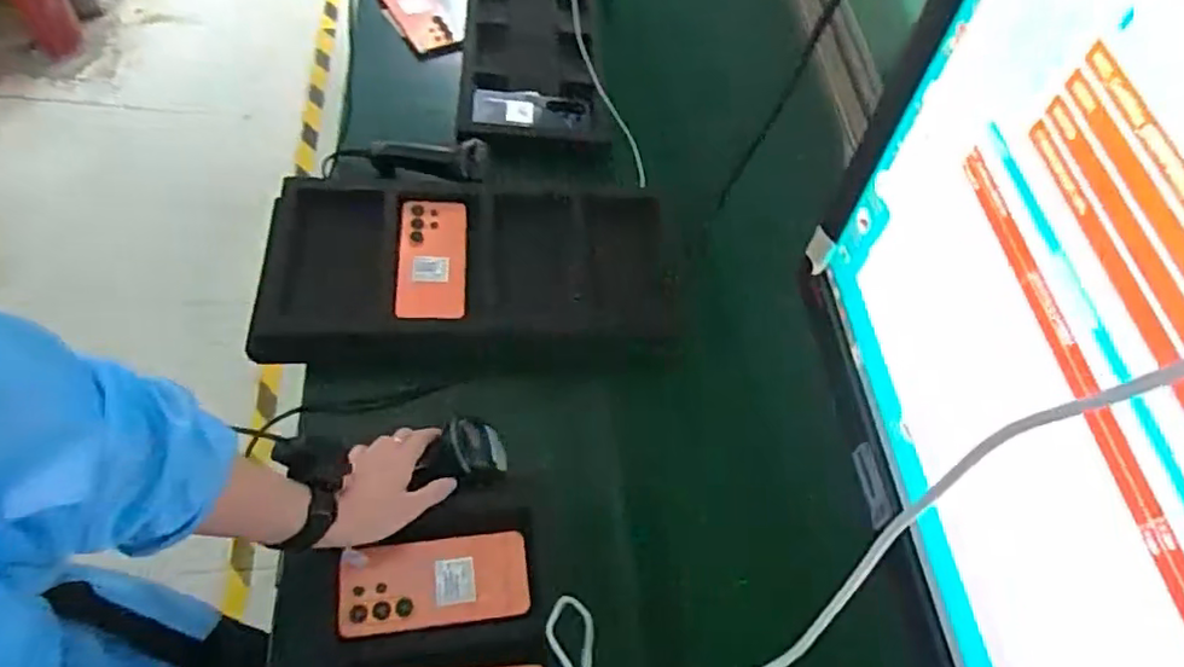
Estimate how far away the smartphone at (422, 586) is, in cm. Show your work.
Edge pixels: (336, 596), (528, 570)
Physical size parallel to the image plane ≈ 17.8 cm
Size in the image = √((528 − 336)² + (596 − 570)²) = 194 px
Focal length ≈ 710 px
Depth = focal length × physical size / size in the image = 710 × 17.8 / 194 = 65.1 cm
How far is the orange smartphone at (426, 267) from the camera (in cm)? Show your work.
Edge pixels: (432, 201), (429, 319)
Physical size parallel to the image plane ≈ 13.9 cm
Size in the image = √((432 − 429)² + (319 − 201)²) = 118 px
Depth = focal length × physical size / size in the image = 710 × 13.9 / 118 = 83.6 cm
